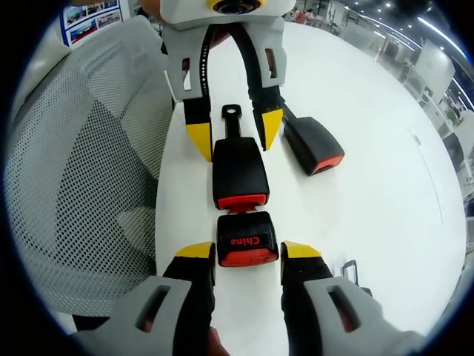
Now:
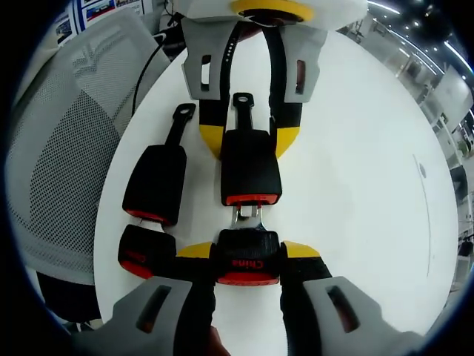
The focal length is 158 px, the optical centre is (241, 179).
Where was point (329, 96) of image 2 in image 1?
[333, 92]
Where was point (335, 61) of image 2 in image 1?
[327, 60]
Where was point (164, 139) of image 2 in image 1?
[220, 135]
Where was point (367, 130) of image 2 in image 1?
[367, 115]
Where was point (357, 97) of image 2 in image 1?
[353, 90]
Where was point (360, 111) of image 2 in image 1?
[358, 101]
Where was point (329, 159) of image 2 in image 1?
[349, 139]
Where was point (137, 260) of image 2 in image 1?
[245, 241]
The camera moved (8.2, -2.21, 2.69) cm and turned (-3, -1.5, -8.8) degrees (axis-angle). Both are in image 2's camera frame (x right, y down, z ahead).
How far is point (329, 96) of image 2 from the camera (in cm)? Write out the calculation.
Match in image 1: (333, 92)
Lens distortion: too large to triangulate
Depth ~ 23.0 cm
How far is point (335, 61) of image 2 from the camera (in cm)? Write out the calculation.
Match in image 1: (327, 60)
Lens distortion: too large to triangulate
Depth ~ 31.3 cm
